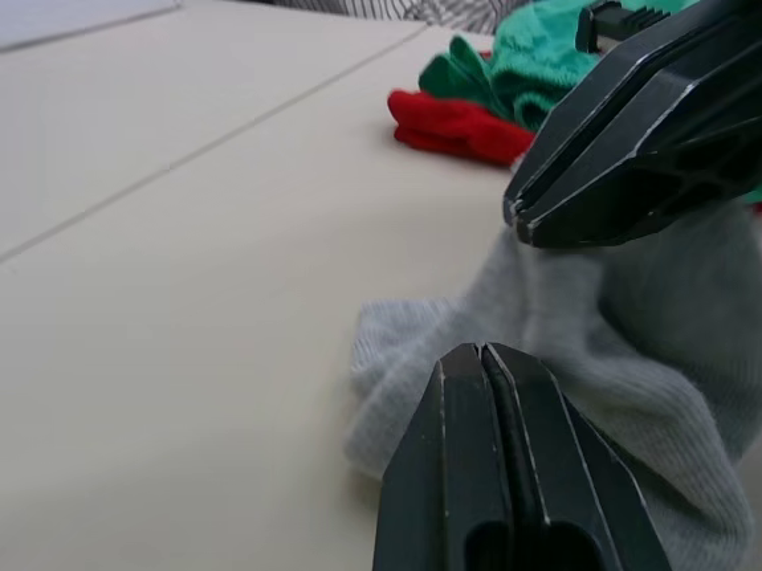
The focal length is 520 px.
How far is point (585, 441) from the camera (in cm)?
6.6
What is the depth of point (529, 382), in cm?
7.3
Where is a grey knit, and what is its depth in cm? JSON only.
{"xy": [693, 281], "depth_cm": 11.3}
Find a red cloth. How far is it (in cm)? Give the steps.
Position in the image: (448, 126)
Opposite edges: (453, 155), (464, 101)
Apparent size = √((464 - 453)² + (155 - 101)²) = 55 px
Physical size ≈ 3.1 cm
Depth = focal length · physical size / apparent size = 520 · 3.1 / 55 = 29.3 cm
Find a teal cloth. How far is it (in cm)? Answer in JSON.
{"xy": [534, 66], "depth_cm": 30.3}
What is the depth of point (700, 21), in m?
0.09
